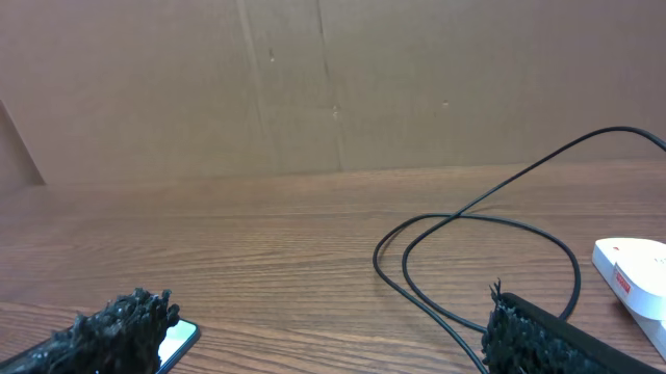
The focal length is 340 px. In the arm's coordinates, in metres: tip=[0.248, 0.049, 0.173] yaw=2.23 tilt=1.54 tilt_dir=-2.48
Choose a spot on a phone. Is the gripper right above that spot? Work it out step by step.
Phone: pixel (183, 334)
Going straight down, the gripper lands: below the image
Offset right in the image: about -0.175 m
Offset up in the image: about 0.165 m
Image right, in the arm's axes = (cos(yaw), sin(yaw)) = (cos(2.23), sin(2.23)) = (-0.612, 0.790)
Image up, in the arm's axes = (-sin(yaw), cos(yaw)) = (-0.790, -0.612)
Move = offset right * image right + offset up * image up = -0.175 * (-0.612, 0.790) + 0.165 * (-0.790, -0.612) = (-0.023, -0.239) m
New position = tip + move = (0.248, 0.049) + (-0.023, -0.239) = (0.225, -0.190) m
Distance to move = sqrt((-0.023)^2 + (-0.239)^2) = 0.240 m
Lined up (within 0.02 m)? 0.240 >= 0.02, so no
